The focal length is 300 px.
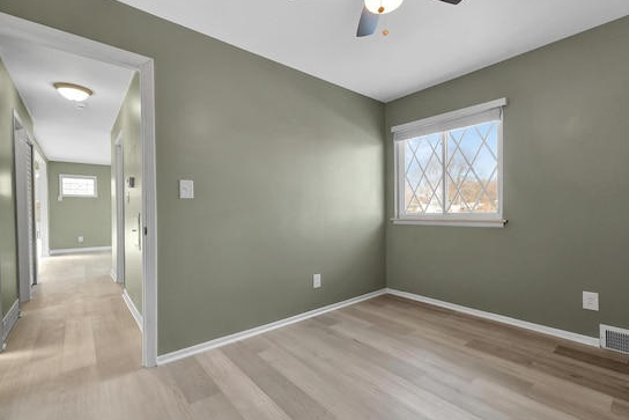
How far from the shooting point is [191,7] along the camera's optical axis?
1.99 metres

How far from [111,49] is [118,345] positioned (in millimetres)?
2108

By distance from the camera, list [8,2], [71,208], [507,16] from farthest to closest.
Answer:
[71,208] > [507,16] > [8,2]

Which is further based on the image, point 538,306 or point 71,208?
point 71,208

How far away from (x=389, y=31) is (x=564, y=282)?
2.36m

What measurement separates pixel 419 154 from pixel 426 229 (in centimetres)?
86

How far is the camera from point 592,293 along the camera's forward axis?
2.16 metres

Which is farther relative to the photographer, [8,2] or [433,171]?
[433,171]

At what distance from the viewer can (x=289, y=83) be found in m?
2.78

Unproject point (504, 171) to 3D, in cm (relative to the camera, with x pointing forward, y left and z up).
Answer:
(263, -170, 34)

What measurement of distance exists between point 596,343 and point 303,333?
2.19 meters

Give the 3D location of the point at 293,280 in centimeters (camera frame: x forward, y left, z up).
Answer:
(278, 19, -66)

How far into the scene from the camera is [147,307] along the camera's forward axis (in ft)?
6.65

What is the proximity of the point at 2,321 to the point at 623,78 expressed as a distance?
4.89m

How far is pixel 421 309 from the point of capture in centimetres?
300

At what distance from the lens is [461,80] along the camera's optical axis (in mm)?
2901

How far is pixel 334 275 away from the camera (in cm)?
312

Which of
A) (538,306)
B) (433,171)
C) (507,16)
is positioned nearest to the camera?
(507,16)

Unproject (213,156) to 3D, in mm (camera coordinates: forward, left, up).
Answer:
(2314, 763, 401)

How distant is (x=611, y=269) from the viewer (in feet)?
6.85

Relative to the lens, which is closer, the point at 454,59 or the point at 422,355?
the point at 422,355

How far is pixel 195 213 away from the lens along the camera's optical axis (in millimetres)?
2224

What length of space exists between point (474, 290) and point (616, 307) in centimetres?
98
